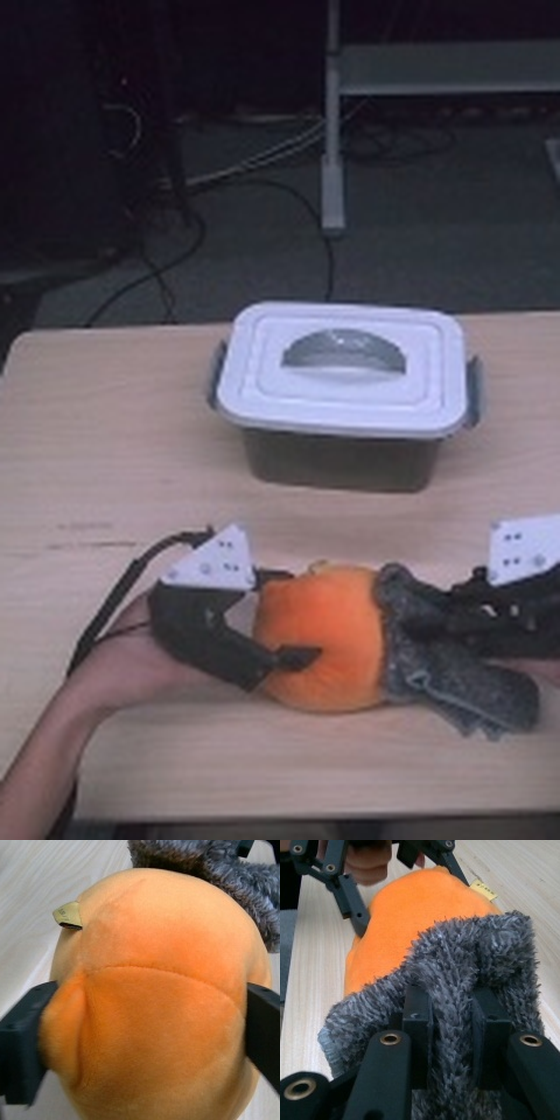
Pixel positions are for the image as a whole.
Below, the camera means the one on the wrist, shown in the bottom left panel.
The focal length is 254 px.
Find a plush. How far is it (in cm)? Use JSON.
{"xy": [158, 945], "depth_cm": 7.6}
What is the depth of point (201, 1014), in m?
0.075
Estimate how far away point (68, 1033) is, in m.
0.075
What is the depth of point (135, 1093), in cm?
7.4
